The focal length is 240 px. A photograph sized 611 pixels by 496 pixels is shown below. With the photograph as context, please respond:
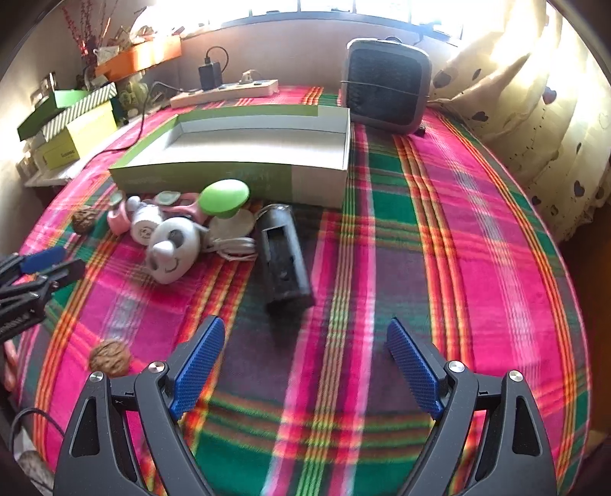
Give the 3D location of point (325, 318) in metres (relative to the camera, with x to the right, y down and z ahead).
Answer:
(0.012, 0.033, 0.123)

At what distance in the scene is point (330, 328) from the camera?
4.69 inches

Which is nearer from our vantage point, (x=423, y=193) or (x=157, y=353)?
(x=157, y=353)

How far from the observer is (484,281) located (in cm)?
13.4

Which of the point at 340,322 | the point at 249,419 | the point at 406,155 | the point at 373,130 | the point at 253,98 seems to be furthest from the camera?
the point at 253,98

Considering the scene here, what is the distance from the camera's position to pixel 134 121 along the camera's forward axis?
41.1 cm

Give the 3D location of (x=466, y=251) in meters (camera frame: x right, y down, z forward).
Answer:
(0.125, -0.003, 0.151)

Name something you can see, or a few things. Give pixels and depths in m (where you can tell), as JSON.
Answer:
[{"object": "small grey fan heater", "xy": [388, 90], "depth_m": 0.227}, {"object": "open green-and-white cardboard box", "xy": [229, 176]}, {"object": "white mouse-shaped gadget", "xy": [172, 252], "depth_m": 0.123}, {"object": "small white jar", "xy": [145, 225], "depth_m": 0.139}, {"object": "black cylinder", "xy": [283, 260], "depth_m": 0.121}]

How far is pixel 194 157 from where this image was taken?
0.23 metres

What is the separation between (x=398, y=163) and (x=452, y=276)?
5.54 inches

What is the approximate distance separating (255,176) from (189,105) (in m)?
0.44

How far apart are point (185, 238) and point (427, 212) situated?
7.17 inches

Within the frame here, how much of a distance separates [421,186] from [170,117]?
0.47 metres

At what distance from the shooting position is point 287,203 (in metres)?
0.18

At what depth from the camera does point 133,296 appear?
0.13 m

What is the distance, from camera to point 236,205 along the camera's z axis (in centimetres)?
13.3

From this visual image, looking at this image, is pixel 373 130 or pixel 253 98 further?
pixel 253 98

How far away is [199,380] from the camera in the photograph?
7.9 cm
